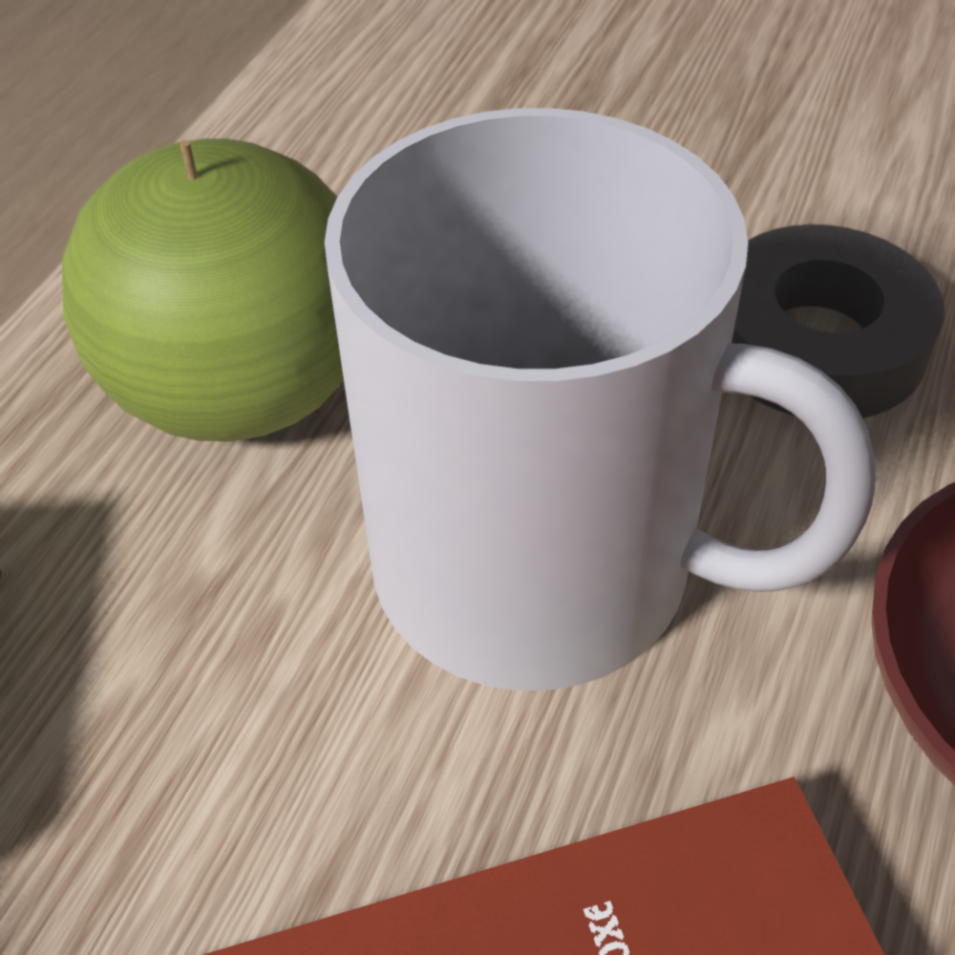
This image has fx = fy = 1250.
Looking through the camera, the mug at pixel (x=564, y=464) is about 24 cm away.
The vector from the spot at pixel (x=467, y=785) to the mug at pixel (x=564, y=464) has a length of 9 cm.
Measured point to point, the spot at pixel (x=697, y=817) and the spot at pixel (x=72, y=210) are 148 cm apart.
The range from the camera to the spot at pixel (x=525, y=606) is 28 cm.
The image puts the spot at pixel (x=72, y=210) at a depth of 158 cm.
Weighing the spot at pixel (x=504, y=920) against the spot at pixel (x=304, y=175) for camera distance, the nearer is the spot at pixel (x=504, y=920).
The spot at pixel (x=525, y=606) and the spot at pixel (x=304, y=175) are 13 cm apart.
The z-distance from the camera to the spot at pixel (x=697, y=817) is 27 cm.
